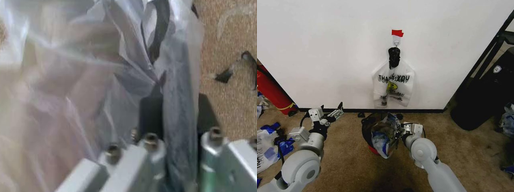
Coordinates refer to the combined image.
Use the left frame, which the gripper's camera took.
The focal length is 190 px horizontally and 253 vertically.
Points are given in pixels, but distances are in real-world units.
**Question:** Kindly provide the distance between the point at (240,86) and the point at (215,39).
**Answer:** about 77 millimeters

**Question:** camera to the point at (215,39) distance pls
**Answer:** about 323 millimeters

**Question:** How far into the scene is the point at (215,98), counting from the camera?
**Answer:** about 308 millimeters

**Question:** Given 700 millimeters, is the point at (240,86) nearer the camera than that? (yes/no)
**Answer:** yes

